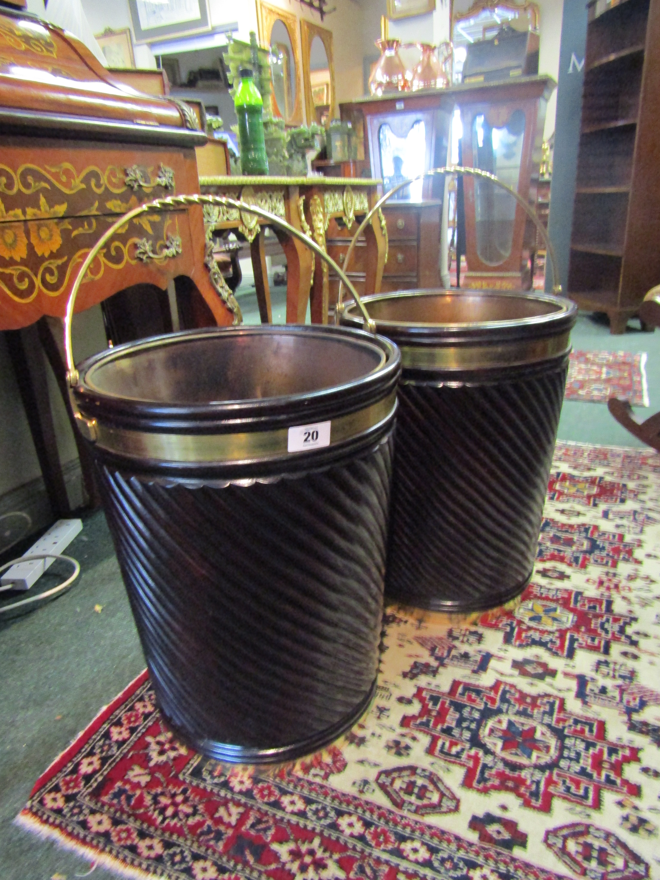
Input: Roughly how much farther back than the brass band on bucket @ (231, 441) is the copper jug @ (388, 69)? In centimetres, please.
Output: 309.8 centimeters.
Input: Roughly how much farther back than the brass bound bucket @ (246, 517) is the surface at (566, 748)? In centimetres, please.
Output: 20.0 centimeters.
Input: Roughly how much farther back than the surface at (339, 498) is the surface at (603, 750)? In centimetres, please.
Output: 15.5 centimeters.
